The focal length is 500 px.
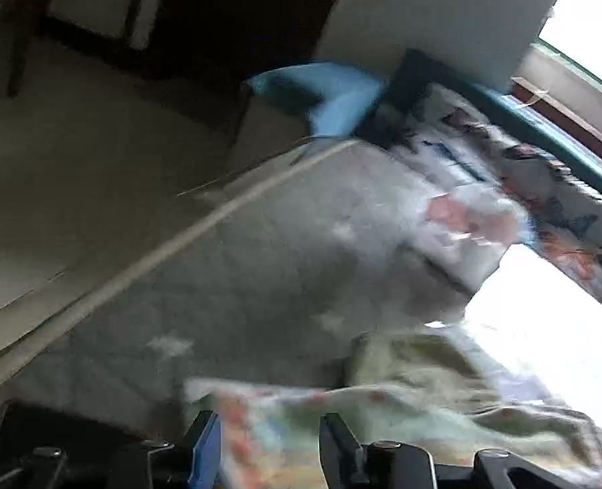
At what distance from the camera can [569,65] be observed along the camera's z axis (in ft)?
6.79

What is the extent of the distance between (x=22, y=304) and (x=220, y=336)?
0.351ft

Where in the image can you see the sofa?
[587, 208]

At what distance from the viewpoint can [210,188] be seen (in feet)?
1.21

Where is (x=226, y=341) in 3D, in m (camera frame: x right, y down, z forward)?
(-0.040, 0.052, 0.262)

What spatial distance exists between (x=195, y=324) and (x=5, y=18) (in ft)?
8.83

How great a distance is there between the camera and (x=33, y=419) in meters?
0.17

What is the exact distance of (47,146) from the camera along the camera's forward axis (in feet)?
4.76

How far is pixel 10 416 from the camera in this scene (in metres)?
0.17

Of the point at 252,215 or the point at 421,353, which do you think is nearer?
the point at 421,353

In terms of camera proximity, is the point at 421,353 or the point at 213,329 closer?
the point at 213,329

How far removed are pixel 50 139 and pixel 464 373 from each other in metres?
1.58

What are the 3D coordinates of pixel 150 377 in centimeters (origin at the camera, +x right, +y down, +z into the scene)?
(-7.2, 6.3, 22.3)

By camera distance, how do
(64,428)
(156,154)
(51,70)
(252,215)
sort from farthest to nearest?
(51,70) → (156,154) → (252,215) → (64,428)

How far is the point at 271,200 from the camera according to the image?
392 mm

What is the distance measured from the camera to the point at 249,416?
0.675 feet

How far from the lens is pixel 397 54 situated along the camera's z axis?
163.4 centimetres

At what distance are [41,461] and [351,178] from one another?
432 mm
